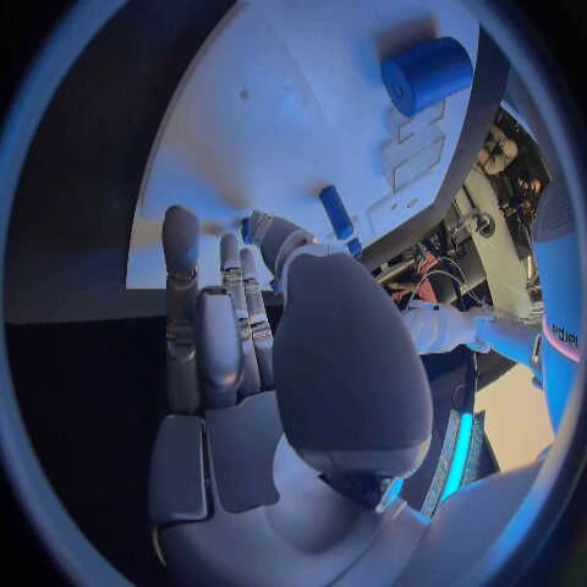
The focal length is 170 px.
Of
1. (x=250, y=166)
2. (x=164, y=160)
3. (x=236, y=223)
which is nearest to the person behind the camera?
(x=164, y=160)

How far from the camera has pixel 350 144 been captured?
0.108 metres

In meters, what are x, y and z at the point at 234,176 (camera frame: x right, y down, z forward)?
(-0.037, -0.063, 0.097)

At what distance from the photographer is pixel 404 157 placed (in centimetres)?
10.9

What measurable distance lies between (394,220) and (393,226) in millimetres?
40

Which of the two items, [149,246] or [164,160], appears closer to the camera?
[164,160]

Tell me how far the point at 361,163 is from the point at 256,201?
10.2 cm

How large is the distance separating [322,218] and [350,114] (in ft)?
0.346

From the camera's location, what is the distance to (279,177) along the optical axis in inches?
4.53

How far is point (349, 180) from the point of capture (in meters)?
0.144

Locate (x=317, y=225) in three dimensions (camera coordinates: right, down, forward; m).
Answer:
(0.034, -0.066, 0.196)

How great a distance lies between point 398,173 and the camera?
0.127 meters

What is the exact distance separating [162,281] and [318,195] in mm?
192

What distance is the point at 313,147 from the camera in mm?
102

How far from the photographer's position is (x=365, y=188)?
0.538ft

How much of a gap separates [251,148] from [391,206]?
0.722 feet

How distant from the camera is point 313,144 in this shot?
0.100 m

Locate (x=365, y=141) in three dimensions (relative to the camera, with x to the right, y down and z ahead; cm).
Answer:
(6.3, -10.2, 10.7)

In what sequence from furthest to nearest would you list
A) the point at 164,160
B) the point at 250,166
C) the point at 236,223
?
the point at 236,223
the point at 250,166
the point at 164,160

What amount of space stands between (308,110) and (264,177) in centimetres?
4.9

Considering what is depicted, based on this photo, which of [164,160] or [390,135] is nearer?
[164,160]

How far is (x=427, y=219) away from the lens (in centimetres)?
36.1
